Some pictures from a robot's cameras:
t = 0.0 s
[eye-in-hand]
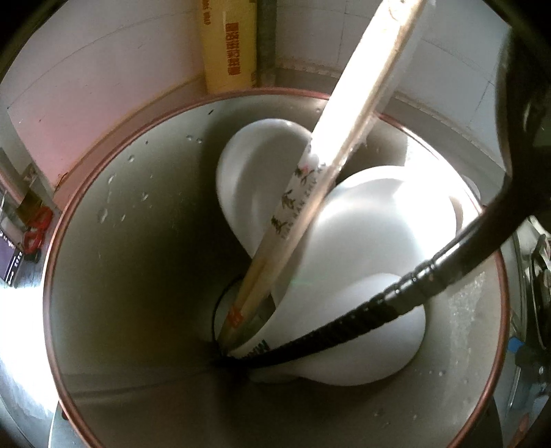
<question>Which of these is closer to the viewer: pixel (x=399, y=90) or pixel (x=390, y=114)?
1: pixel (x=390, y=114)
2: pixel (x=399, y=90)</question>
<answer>2</answer>
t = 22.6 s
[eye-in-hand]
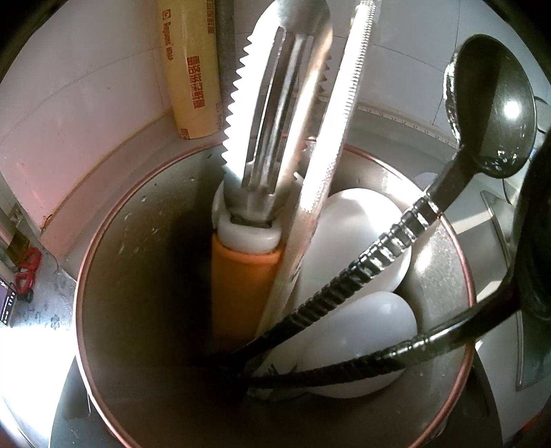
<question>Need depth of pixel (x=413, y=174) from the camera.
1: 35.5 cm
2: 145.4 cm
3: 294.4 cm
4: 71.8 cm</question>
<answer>1</answer>
